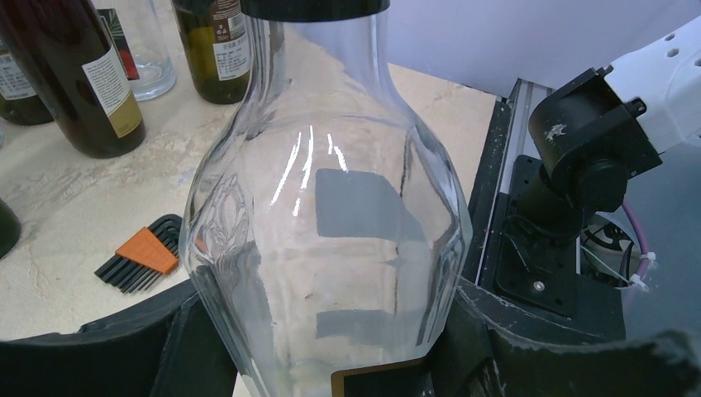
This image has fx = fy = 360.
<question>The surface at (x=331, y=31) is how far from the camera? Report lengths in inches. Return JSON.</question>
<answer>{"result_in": 2.7}</answer>
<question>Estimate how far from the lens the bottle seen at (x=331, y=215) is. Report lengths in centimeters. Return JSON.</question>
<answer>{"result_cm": 7.3}</answer>
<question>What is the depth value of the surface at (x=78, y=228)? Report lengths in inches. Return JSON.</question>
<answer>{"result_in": 12.6}</answer>
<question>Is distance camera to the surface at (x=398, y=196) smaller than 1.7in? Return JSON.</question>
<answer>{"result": false}</answer>
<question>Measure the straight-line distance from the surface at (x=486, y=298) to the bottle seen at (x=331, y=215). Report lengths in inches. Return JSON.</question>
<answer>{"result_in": 2.0}</answer>
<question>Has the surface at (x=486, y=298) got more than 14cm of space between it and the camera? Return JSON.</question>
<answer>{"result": false}</answer>
